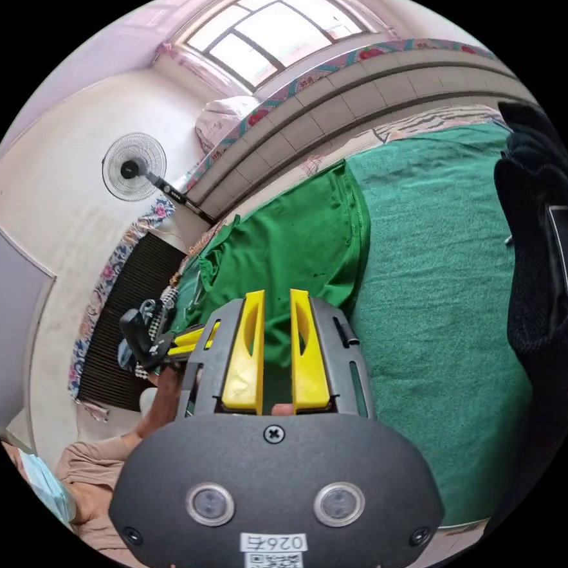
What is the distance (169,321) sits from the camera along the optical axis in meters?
1.057

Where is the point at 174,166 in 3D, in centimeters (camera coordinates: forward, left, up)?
(204.5, 156.4, 174.0)

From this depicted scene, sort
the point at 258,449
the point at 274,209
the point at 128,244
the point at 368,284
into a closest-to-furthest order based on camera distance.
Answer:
the point at 258,449 → the point at 368,284 → the point at 274,209 → the point at 128,244

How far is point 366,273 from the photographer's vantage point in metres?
0.330

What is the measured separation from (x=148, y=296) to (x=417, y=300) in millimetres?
1875

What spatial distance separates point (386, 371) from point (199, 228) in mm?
2380

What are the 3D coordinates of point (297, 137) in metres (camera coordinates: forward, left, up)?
(1.246, -0.120, 1.224)

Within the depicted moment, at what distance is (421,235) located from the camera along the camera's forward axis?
28.8 centimetres

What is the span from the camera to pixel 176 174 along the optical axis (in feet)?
6.754

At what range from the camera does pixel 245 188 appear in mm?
1764

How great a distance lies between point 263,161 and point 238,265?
1.306m

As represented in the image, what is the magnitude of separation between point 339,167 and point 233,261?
0.564 m

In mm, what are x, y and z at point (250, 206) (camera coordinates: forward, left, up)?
(1060, 202, 478)

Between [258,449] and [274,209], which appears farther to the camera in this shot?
[274,209]

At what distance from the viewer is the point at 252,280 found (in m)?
0.611

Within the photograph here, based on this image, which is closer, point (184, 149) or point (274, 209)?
point (274, 209)

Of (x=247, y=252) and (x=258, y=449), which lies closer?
(x=258, y=449)

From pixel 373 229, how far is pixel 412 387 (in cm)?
31.7

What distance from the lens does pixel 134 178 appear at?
104.7 centimetres

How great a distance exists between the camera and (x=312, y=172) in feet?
2.445

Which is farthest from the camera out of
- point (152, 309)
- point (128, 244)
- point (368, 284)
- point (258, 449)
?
point (128, 244)

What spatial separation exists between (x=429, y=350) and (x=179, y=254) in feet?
6.713

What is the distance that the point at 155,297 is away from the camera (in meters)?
1.458
